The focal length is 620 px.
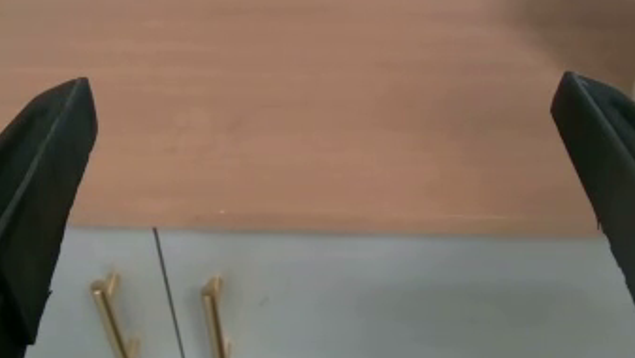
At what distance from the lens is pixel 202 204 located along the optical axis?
40.7cm

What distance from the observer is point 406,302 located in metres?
0.489

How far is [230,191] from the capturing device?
416 mm

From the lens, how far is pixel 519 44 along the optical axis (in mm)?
562

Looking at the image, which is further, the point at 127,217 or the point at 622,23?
the point at 622,23

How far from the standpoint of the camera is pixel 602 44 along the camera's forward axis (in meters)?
0.566

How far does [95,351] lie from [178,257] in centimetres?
18.3

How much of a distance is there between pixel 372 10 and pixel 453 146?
0.201 metres

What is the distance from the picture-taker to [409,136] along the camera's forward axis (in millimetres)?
466

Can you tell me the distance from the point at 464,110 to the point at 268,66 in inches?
6.60

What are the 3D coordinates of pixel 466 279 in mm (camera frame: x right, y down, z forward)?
(110, 74, 468)

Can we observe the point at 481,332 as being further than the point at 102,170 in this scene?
Yes

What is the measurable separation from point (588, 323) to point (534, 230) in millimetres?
165

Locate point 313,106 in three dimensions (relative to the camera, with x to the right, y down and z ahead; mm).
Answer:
(-4, -59, 487)

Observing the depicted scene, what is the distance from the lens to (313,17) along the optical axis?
58.2 cm

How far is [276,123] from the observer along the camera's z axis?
0.470 meters

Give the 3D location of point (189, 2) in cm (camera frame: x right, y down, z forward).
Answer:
(-12.9, -17.7, 59.6)

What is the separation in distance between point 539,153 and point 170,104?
11.23 inches

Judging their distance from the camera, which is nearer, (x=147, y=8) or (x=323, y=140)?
(x=323, y=140)

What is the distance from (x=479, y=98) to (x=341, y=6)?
18.0 centimetres

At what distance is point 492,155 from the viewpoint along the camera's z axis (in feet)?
1.491
